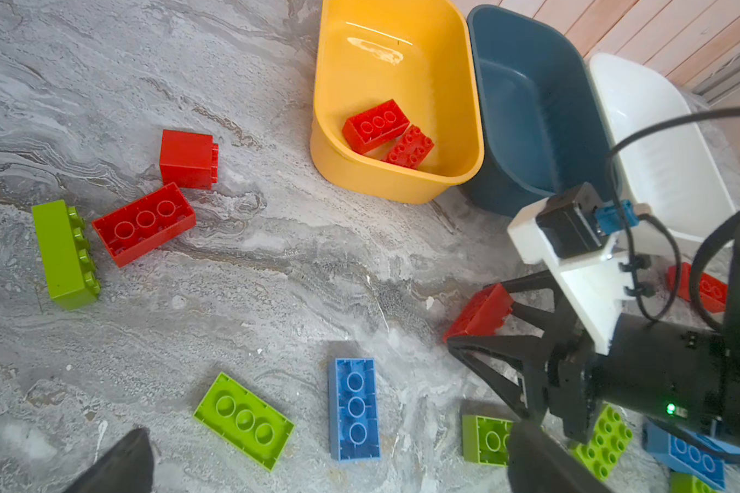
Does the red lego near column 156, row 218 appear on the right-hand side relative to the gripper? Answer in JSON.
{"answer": false}

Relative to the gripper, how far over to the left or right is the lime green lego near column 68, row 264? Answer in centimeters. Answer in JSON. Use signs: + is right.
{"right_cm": -17.0}

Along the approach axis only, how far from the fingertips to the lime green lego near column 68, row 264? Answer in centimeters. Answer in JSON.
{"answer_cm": 14.2}

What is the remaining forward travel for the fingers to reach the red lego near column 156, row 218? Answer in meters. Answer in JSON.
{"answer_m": 0.191}

